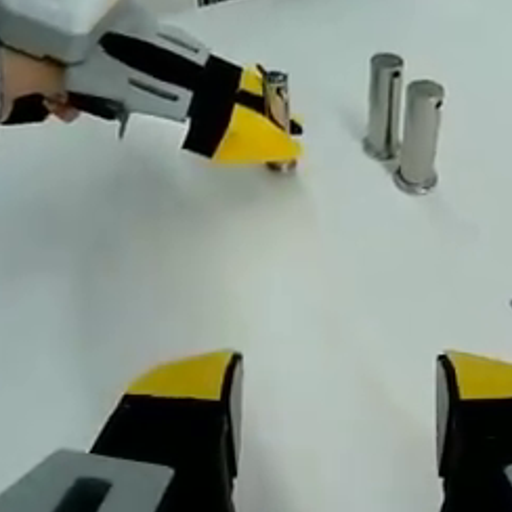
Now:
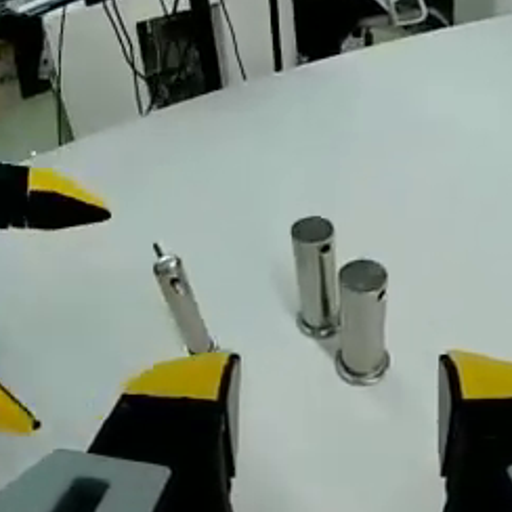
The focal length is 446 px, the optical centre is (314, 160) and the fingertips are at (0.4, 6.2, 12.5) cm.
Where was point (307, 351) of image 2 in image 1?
[370, 170]
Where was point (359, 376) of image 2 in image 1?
[414, 186]
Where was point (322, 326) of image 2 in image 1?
[384, 151]
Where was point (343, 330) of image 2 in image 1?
[402, 150]
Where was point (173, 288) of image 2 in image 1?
[273, 96]
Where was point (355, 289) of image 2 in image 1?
[419, 95]
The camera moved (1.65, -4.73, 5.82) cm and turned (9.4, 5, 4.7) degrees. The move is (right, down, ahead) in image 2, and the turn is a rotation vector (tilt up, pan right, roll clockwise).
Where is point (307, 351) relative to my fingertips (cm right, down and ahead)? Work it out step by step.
Same point in image 1: (370, 170)
Lens distortion: too large to triangulate
Estimated depth ≈ 21.1 cm
Right of the camera ≈ -0.3 cm
Down from the camera ≈ 9.6 cm
Offset = (right, down, depth) - fingertips = (-0.3, 9.6, 21.1) - (0.4, 6.2, 12.5) = (-0.7, 3.4, 8.6) cm
If I closed now, would that point be between the fingertips? no
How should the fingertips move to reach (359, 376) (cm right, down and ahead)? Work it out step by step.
Same point in image 1: (414, 186)
Lens distortion: too large to triangulate
Estimated depth ≈ 19.2 cm
Right of the camera ≈ 2.2 cm
Down from the camera ≈ 10.2 cm
Offset = (right, down, depth) - fingertips = (2.2, 10.2, 19.2) - (0.4, 6.2, 12.5) = (1.8, 4.0, 6.7) cm
If I closed now, would that point be between the fingertips? no
